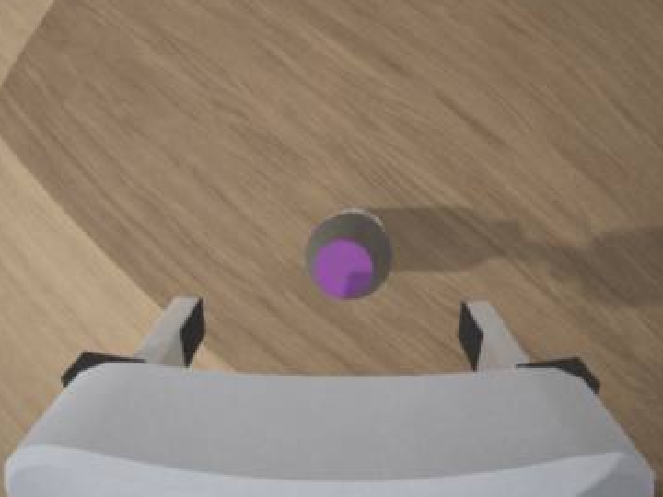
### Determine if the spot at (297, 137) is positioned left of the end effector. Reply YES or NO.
YES

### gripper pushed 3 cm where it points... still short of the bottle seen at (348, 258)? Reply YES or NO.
YES

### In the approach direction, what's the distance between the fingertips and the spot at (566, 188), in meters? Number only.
0.218

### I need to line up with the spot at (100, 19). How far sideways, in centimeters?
25.4 left

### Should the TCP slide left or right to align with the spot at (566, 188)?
right

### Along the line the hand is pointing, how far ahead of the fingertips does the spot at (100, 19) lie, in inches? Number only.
11.8

